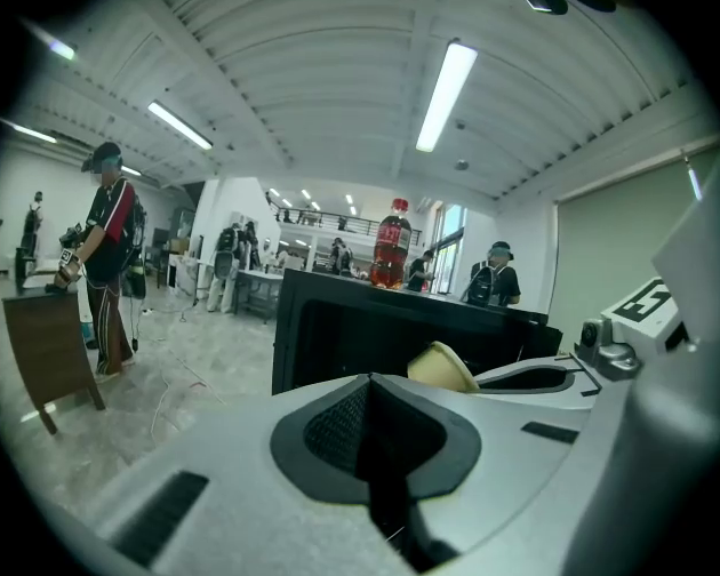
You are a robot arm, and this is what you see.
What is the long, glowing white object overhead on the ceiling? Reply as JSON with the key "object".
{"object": "ceiling light"}
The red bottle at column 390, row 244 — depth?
Depth: 27cm.
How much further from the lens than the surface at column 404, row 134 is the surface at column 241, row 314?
My estimate is 112cm.
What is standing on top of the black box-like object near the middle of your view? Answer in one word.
Bottle
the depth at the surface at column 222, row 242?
256cm or so.
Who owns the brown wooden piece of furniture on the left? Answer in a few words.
Can't tell from the photo.
